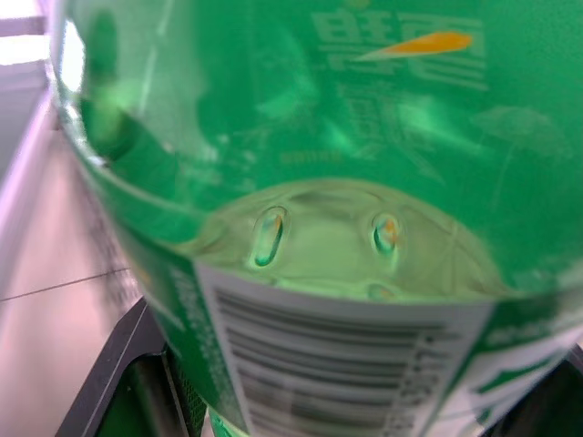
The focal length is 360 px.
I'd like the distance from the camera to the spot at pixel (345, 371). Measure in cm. 4.8cm
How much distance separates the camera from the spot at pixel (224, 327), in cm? 5.4cm
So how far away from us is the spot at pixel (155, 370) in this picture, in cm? 6.3cm
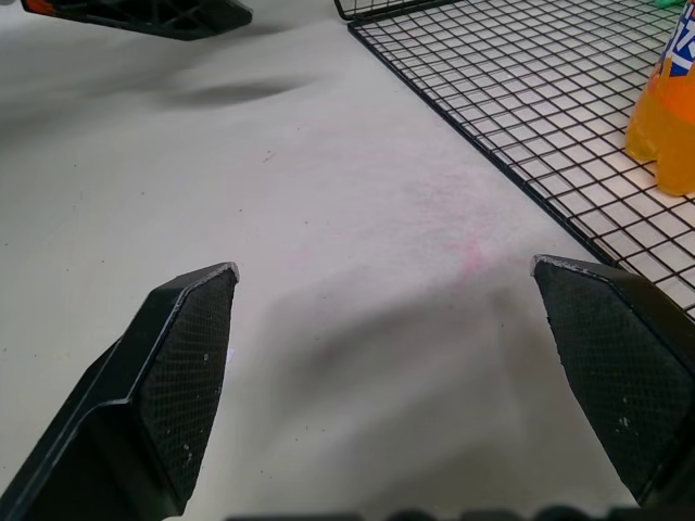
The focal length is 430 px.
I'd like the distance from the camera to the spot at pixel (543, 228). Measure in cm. 15.8cm
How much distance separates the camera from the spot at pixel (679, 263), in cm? 14.1cm
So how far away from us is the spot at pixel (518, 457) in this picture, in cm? 10.6cm
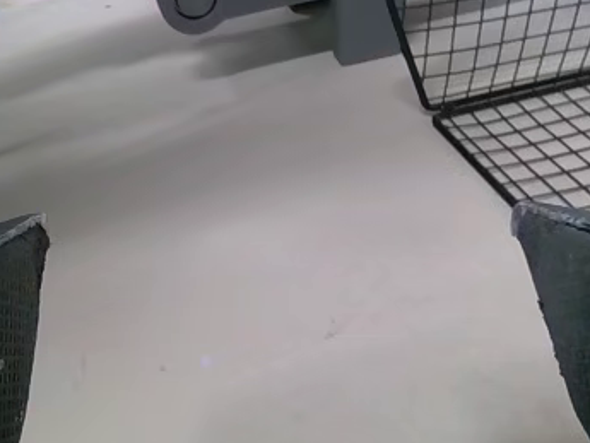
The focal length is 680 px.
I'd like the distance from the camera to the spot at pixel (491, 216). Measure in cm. 27.1cm
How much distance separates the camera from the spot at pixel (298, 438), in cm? 19.6cm
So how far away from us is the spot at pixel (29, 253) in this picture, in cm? 8.8cm
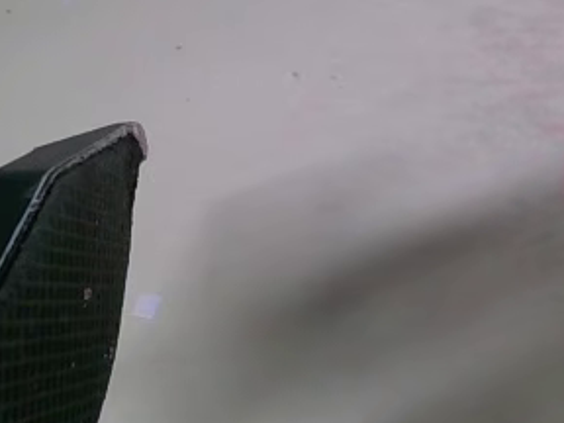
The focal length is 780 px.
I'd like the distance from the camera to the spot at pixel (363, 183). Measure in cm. 15.0cm
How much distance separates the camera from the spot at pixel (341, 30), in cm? 17.6cm
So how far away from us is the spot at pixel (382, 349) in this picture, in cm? 13.1cm
